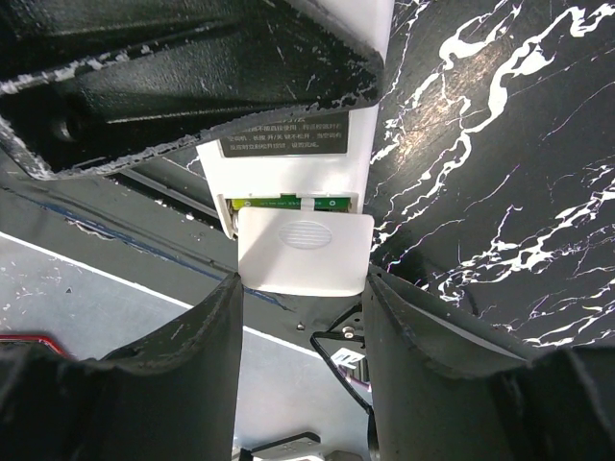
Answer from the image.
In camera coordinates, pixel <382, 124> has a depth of 26 cm.
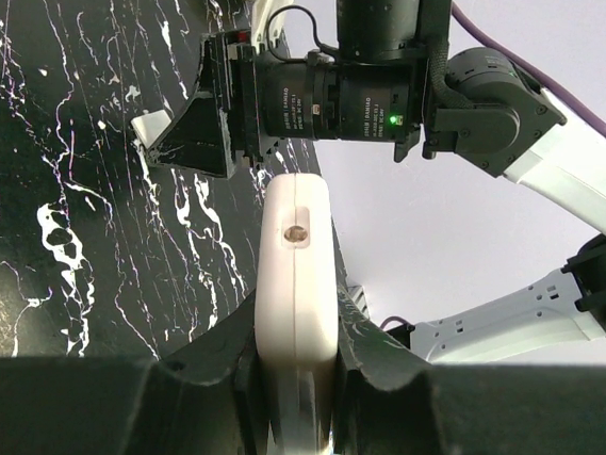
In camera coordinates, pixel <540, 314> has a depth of 42 cm.
